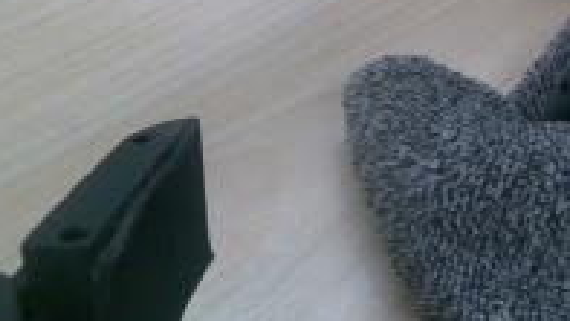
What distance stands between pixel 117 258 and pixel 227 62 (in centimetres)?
15.6

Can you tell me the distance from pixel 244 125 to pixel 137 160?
12.3 cm

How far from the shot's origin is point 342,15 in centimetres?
22.6

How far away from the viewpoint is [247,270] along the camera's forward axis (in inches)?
7.26

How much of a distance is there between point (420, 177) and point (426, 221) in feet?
0.034

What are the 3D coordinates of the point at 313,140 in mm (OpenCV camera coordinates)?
(10, -7, 203)

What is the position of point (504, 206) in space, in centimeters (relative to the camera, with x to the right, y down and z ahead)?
(5.0, 1.1, 14.0)

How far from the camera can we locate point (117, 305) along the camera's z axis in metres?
0.070

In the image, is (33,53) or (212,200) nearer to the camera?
(212,200)

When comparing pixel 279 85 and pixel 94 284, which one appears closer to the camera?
pixel 94 284

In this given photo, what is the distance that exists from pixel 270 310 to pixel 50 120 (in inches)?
3.81

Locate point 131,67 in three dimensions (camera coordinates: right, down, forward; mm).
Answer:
(-52, -32, 221)

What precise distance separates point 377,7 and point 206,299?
119 millimetres

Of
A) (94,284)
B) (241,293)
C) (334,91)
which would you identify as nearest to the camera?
(94,284)

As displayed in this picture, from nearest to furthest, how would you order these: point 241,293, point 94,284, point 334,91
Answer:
point 94,284 < point 241,293 < point 334,91

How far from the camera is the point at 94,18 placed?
0.761 feet

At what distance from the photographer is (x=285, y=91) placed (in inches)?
8.36

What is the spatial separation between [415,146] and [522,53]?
85 millimetres

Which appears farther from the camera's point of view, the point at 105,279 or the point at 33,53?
the point at 33,53

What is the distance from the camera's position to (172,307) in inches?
3.39

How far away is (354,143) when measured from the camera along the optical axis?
17.4 centimetres

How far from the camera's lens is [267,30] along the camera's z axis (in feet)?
0.739

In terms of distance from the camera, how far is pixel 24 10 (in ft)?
0.773
